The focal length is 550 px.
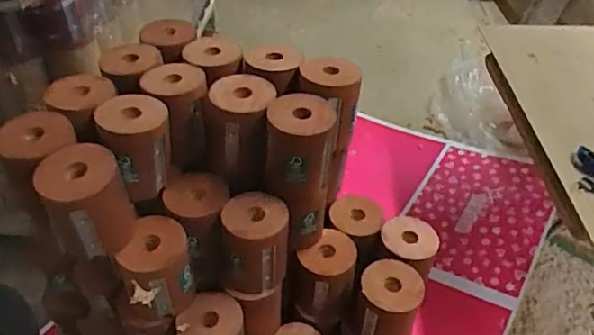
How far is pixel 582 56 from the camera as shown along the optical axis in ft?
3.230

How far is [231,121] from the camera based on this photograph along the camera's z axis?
0.635m

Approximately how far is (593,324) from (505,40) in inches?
21.31

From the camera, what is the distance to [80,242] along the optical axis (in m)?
0.570

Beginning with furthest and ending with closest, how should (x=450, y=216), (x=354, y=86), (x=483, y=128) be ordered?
1. (x=483, y=128)
2. (x=450, y=216)
3. (x=354, y=86)

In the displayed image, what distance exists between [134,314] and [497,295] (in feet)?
2.204

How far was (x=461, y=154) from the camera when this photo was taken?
129.4cm

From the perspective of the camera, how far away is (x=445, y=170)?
1.264 meters

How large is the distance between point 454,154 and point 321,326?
2.233 ft

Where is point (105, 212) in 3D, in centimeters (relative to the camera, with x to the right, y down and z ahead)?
(-19.4, 4.6, 55.7)

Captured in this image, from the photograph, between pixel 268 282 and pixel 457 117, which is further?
pixel 457 117

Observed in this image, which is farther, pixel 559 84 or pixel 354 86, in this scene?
pixel 559 84

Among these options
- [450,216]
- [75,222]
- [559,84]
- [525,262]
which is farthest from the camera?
[450,216]

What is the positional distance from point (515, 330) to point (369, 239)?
0.399 m

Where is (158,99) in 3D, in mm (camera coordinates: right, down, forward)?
(-160, -79, 634)

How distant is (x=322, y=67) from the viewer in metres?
0.702

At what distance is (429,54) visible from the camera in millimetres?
1606

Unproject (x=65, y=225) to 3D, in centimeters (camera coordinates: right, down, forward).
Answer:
(-23.5, 5.9, 55.6)

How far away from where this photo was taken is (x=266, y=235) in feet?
2.008

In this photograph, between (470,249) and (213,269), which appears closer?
(213,269)

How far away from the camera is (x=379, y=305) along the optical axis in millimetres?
663

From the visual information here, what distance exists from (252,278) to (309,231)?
94mm

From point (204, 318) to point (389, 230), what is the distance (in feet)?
0.902
